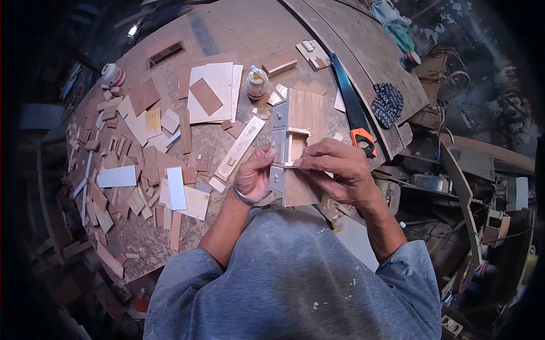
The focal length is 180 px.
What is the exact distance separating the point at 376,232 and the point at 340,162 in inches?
7.42

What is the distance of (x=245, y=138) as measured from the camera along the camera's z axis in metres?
0.64

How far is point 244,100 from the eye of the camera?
0.65 metres

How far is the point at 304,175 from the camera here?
0.27 m

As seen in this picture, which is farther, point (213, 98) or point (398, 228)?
point (213, 98)

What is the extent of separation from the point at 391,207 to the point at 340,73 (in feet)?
3.54

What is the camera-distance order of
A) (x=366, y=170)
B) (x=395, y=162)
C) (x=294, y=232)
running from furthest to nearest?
(x=395, y=162) → (x=294, y=232) → (x=366, y=170)

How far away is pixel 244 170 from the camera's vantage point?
29.3cm

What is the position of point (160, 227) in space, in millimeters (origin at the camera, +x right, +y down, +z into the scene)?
(-519, 223, 591)

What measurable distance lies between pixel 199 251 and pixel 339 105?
76.2cm

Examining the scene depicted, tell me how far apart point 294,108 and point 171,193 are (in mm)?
578

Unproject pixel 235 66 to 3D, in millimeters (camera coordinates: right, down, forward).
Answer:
(-199, -460, 612)

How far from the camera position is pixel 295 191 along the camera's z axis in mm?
259

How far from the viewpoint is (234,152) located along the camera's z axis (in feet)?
2.09

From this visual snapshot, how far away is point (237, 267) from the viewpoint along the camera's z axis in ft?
0.74

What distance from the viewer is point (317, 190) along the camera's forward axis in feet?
0.92

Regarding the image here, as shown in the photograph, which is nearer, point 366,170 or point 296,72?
point 366,170

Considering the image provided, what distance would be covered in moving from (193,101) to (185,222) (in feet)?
1.61

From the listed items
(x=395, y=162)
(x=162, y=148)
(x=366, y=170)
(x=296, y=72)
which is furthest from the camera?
(x=395, y=162)

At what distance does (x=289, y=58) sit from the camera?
68.1 cm

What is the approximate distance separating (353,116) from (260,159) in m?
0.60

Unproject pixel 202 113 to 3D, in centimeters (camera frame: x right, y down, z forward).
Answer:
(-30.9, -24.1, 59.4)
